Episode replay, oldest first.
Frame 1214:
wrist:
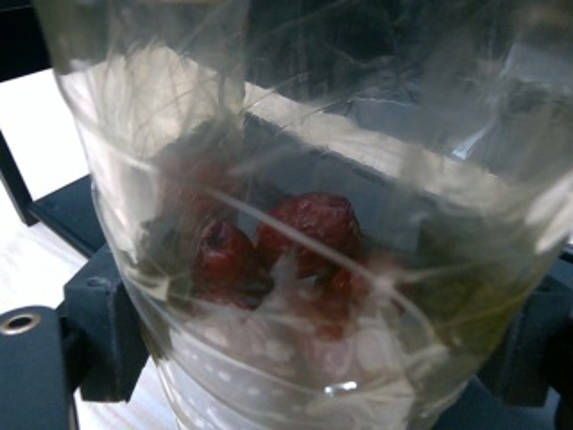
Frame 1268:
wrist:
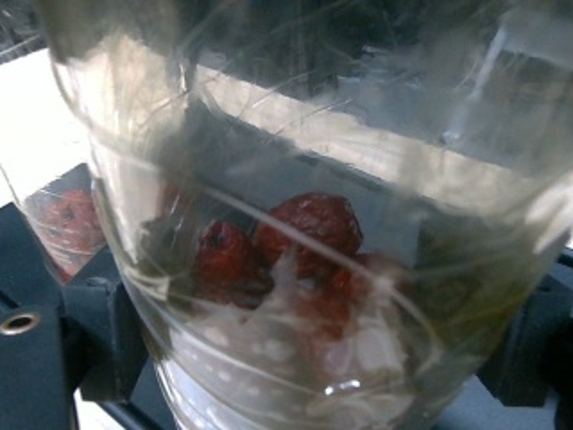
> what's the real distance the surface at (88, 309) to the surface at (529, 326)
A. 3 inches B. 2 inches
A
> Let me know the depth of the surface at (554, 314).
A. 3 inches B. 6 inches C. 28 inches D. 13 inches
A
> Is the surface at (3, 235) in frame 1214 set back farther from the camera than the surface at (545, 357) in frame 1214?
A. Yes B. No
A
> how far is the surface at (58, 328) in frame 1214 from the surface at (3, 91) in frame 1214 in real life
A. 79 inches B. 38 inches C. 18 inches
C
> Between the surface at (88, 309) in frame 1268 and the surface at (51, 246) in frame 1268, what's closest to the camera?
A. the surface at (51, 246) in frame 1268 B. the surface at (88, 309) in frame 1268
B
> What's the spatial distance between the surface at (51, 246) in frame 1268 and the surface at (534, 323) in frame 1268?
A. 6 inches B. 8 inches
A
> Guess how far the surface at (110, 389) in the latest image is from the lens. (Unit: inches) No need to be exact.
3 inches.
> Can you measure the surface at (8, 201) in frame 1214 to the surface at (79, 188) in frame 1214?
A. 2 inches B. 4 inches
A
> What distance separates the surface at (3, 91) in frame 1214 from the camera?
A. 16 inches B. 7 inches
A
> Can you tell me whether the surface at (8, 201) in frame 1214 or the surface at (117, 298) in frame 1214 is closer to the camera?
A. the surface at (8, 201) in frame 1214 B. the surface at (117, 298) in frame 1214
B
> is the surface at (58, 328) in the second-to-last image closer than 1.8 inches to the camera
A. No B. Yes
A
